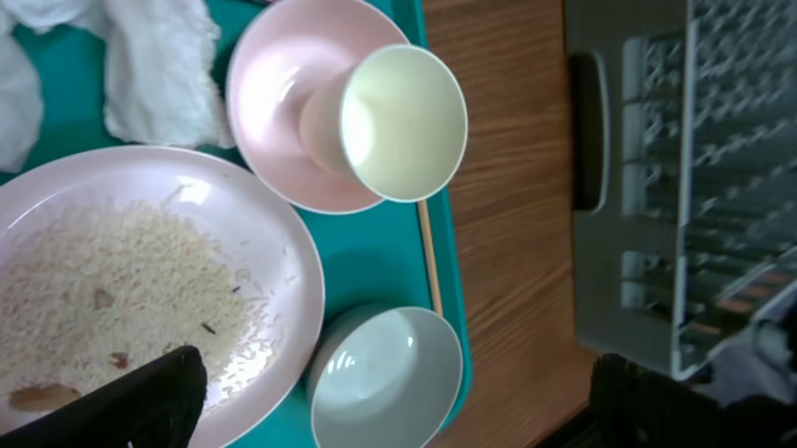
Before approaching the saucer at (308, 37), the arm must first move 54 mm to the left and 67 mm up.
Going by the hand-eye camera, the hand must shift toward the cup at (382, 120) up.
In the gripper's forward direction, the gap from the tips to the cup at (382, 120) measures 206 mm.
The off-center distance of the cup at (382, 120) from the gripper centerline is 11 mm to the left.
